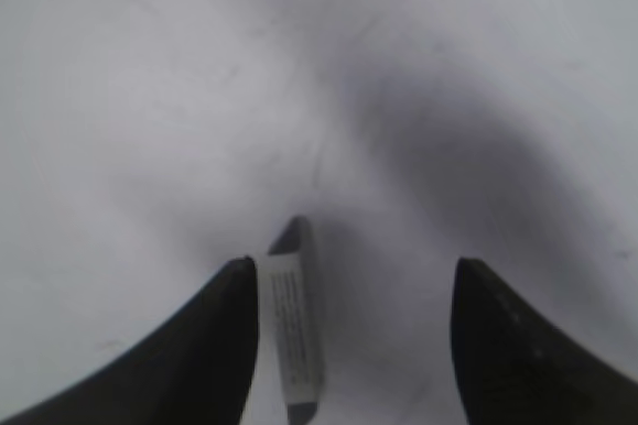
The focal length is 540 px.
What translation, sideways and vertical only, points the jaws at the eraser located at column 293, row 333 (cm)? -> 1.8 cm to the left and 4.3 cm down
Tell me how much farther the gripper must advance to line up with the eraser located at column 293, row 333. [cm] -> about 4.0 cm
